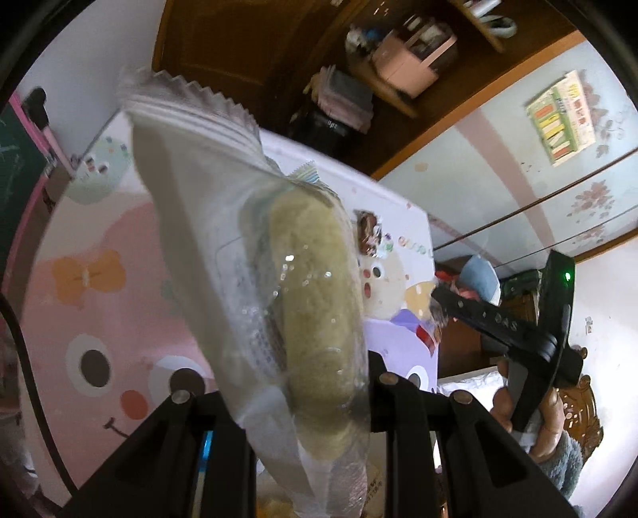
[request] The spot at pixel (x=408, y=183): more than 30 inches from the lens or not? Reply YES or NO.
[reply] YES
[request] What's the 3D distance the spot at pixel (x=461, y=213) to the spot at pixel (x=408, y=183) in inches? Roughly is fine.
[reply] 15 inches
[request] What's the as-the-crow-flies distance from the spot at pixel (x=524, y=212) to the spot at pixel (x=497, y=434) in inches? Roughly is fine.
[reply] 56 inches
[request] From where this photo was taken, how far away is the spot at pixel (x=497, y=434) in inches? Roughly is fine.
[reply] 2 inches
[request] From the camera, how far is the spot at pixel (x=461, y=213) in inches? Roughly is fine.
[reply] 42 inches
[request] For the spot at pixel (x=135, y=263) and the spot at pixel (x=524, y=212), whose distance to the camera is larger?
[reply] The spot at pixel (x=524, y=212)
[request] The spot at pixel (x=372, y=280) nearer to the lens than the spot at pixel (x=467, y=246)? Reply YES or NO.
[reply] YES
